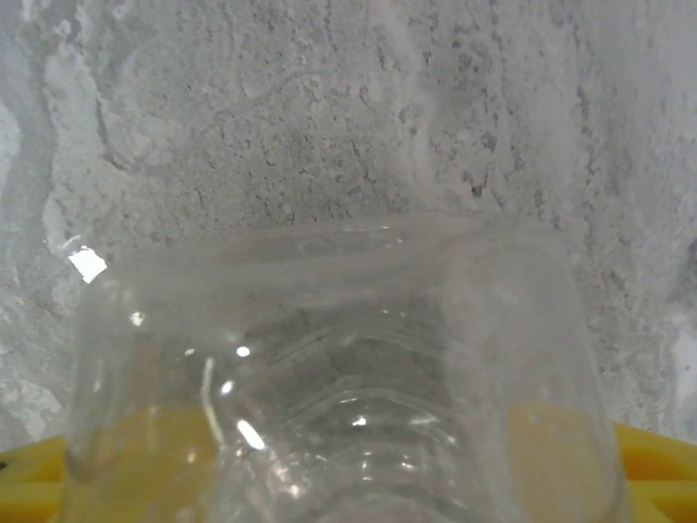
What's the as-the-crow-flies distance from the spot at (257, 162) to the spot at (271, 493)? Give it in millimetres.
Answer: 68 mm
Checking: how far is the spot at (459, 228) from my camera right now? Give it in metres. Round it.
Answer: 0.09 m
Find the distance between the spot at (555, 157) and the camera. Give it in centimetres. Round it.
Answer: 9 cm
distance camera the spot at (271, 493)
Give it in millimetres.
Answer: 89 mm
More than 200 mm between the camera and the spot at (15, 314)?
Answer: No
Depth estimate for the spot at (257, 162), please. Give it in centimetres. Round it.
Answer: 8 cm
